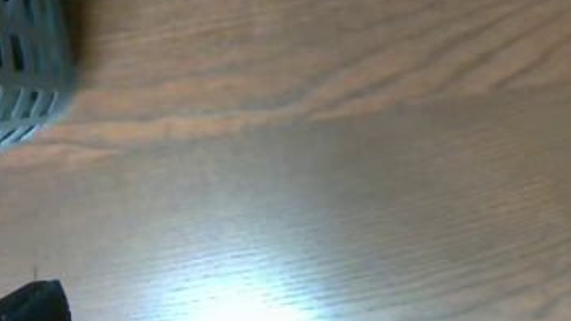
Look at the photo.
Check: the spot at pixel (355,178) nearer than 24cm to camera? Return a boolean.
=> False
Give the depth of the spot at pixel (555,145) relative to the camera. Answer in a sentence.
=> The spot at pixel (555,145) sits about 37.7cm away.
Could you estimate how far the spot at pixel (70,273) is from the camera? Answer in a sentence.
=> Its depth is about 42.9cm.
Find the distance between the spot at pixel (320,12) and the camera. Answer in a sentence.
=> It's 39.1cm away.
